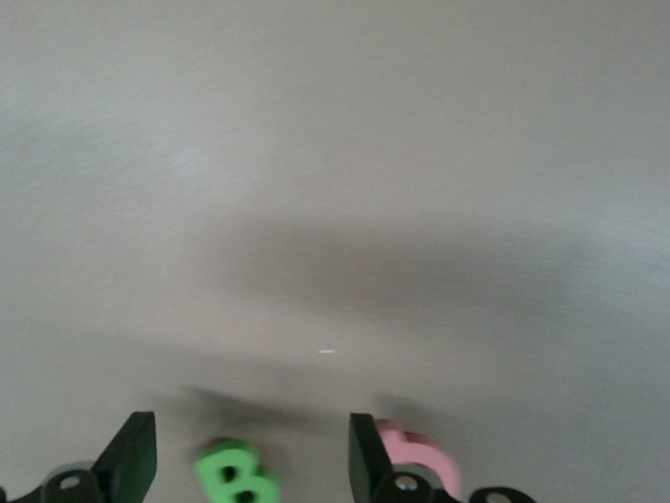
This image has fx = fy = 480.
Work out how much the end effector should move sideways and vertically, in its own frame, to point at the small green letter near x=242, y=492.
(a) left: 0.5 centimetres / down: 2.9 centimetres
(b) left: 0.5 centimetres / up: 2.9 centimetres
a
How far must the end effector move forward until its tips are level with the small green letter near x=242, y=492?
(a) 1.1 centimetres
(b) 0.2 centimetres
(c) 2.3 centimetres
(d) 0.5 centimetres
c
